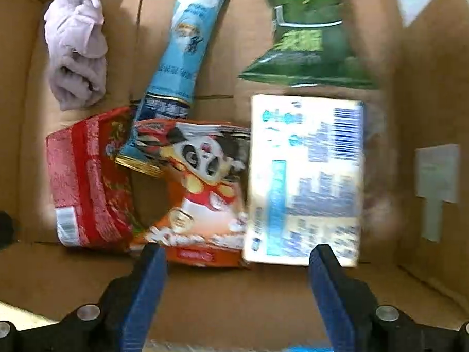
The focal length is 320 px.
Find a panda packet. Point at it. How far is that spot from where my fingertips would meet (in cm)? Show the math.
Where the fingertips would meet: at (239, 255), depth ≈ 12.9 cm
Panda packet: at (203, 160), depth ≈ 18.9 cm
Forward = object depth - fingertip depth = 18.9 - 12.9 = 6.0 cm
Right of the fingertips ≈ -2.1 cm
Down from the fingertips ≈ -4.1 cm
Total distance = √(forward² + right² + down²) = √(6.0² + (-2.1)² + (-4.1)²) = 7.6 cm
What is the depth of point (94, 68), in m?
0.212
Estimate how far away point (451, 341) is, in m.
0.062
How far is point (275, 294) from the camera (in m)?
0.163
